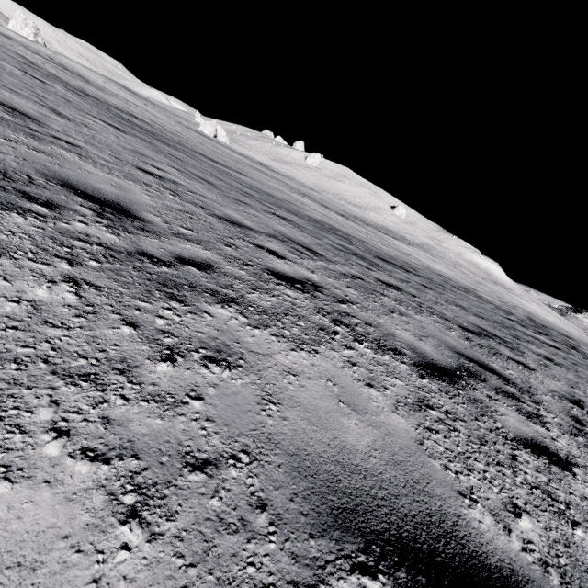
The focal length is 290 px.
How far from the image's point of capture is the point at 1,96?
577cm

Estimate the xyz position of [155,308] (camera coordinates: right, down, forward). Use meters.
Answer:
(-0.94, 0.10, 2.01)

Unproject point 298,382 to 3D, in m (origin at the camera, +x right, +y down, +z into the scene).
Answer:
(0.03, 0.61, 2.02)

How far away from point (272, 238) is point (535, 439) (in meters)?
4.82

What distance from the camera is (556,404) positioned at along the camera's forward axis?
4.63 meters

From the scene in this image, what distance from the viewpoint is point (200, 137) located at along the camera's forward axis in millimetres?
36375

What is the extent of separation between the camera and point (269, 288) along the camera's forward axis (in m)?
3.37

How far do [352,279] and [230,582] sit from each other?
5268 millimetres

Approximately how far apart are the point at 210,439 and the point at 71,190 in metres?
3.26

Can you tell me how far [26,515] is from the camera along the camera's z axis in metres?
0.84

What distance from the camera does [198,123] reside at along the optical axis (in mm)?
61719

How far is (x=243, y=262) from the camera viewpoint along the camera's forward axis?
3754 millimetres

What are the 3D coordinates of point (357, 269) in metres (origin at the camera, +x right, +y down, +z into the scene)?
(1.57, -0.60, 7.24)

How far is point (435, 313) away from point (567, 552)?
536 centimetres

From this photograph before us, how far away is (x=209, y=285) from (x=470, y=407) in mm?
2893

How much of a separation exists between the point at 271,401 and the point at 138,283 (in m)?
1.32

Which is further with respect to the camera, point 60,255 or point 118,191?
point 118,191

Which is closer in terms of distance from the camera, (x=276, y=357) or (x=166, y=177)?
(x=276, y=357)

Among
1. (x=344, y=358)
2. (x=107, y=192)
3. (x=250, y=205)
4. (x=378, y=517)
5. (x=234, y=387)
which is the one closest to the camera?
(x=378, y=517)

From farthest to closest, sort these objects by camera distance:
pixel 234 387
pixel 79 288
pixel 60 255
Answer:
pixel 60 255 > pixel 79 288 > pixel 234 387

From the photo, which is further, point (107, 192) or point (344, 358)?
point (107, 192)

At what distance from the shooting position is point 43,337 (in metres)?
1.39

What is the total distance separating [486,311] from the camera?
12.9 m
